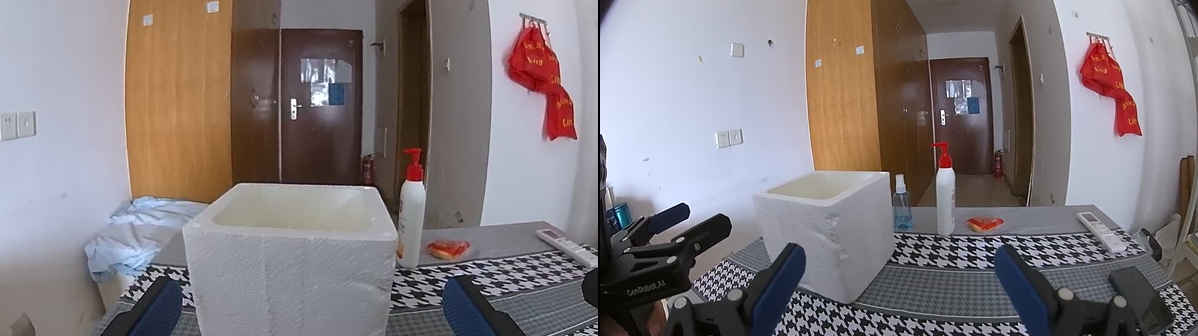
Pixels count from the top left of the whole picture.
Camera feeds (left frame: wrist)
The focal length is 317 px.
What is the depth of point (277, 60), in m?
3.508
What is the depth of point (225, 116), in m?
1.451
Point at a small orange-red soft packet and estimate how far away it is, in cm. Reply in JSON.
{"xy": [447, 248], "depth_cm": 53.1}
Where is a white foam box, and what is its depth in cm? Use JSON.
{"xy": [290, 280], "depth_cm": 24.9}
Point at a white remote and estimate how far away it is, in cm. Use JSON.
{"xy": [568, 246], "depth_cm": 49.1}
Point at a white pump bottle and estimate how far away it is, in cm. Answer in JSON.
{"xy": [413, 210], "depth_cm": 48.7}
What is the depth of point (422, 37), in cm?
258.9
